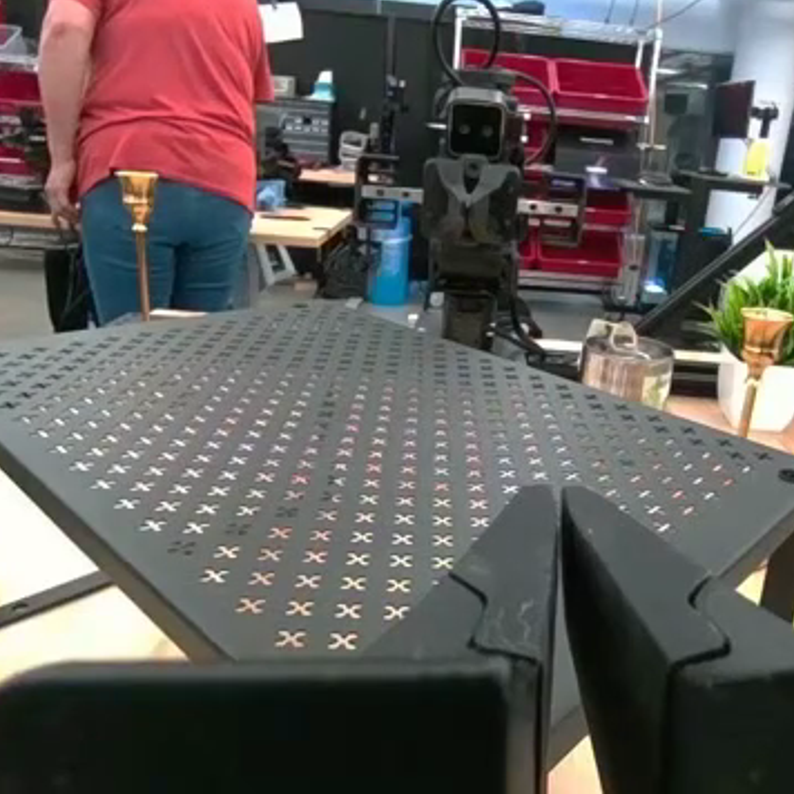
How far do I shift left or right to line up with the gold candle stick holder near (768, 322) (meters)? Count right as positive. +0.150
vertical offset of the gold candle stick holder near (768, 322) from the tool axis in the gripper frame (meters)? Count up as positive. -0.047
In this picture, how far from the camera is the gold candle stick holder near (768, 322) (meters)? 0.425
